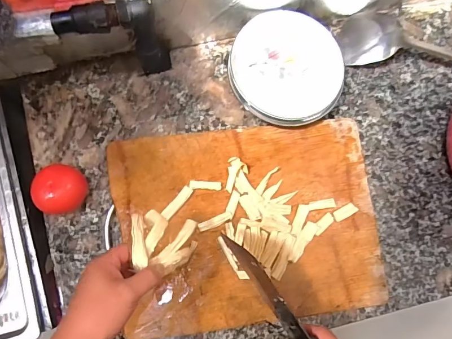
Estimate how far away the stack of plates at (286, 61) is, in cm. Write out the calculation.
Edge pixels: (227, 65), (345, 65)
Physical span ~ 18.3 cm
Span in the image = 345 - 227 = 118 px
Focal length ~ 360 px
Depth = focal length * physical span / span in the image = 360 * 18.3 / 118 = 55.8 cm
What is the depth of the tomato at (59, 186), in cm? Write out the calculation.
Edge pixels: (30, 189), (89, 189)
Physical span ~ 8.4 cm
Span in the image = 89 - 30 = 59 px
Depth = focal length * physical span / span in the image = 360 * 8.4 / 59 = 51.3 cm
